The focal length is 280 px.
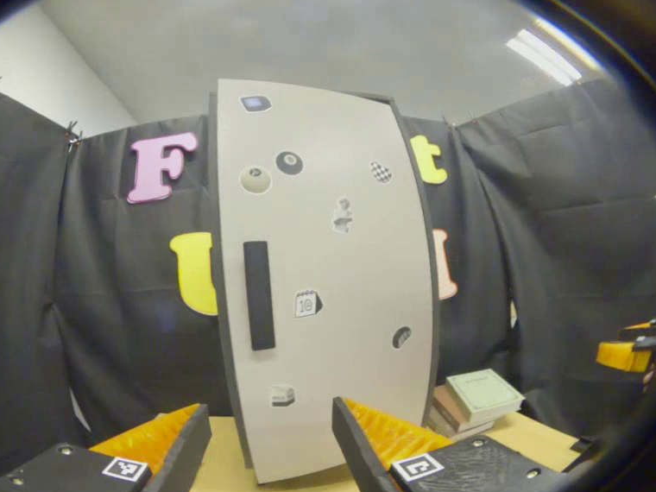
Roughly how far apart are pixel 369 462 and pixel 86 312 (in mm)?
1082

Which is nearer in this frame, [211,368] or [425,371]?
[425,371]

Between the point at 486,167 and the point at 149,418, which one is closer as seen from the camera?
the point at 149,418

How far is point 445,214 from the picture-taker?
1.181m

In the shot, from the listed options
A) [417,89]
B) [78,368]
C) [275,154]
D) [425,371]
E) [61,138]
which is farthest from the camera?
[417,89]

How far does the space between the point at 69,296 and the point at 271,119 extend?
992mm

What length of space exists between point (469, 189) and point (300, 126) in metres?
0.947

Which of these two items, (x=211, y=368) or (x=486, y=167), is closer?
(x=211, y=368)

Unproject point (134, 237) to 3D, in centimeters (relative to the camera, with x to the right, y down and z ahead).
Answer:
(-69.8, -4.9, 82.4)

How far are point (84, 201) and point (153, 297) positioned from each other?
56.1cm

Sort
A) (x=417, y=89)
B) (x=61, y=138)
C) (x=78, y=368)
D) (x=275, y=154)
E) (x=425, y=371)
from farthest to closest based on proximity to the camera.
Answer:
(x=417, y=89)
(x=61, y=138)
(x=78, y=368)
(x=425, y=371)
(x=275, y=154)

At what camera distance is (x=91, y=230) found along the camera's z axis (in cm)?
76.1

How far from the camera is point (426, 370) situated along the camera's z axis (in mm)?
481

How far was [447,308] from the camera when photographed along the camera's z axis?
1.049m

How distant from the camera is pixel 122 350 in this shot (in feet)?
2.336

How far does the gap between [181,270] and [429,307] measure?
787 mm

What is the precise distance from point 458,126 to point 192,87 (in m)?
2.367

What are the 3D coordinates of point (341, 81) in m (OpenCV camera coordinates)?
(0.220, -1.730, 2.145)

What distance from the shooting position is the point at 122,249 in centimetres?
79.6

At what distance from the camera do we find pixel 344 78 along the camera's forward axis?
211.1 centimetres

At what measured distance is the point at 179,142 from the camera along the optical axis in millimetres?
978

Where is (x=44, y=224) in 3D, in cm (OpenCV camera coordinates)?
(-103.4, -12.8, 61.3)

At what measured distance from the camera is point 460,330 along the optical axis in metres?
0.996
